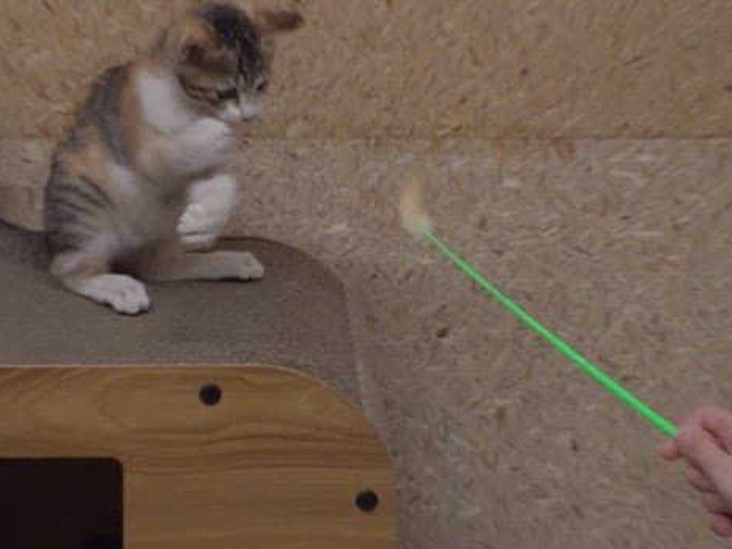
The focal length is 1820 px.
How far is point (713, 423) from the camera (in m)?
0.988
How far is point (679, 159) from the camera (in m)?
1.451
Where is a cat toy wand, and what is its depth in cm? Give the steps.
Position in the image: (424, 230)
Endpoints: (399, 202), (672, 438)
Size in pixels = sqrt((672 - 399)^2 + (438 - 202)^2) = 361 px
Physical size ≈ 29.0 cm
Distance = focal length * physical size / size in pixels = 1820 * 29.0 / 361 = 146.2 cm
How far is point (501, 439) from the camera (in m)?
1.488
